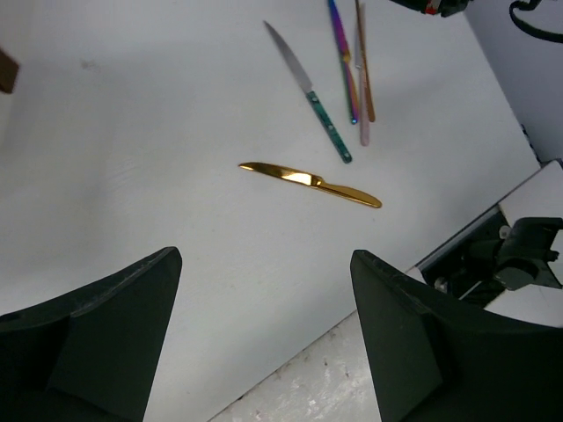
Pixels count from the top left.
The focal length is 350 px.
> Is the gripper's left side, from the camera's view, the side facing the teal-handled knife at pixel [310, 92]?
No.
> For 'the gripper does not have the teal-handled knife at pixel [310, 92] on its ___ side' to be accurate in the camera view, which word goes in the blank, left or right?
Left.
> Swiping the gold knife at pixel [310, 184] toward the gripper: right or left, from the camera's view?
Left.
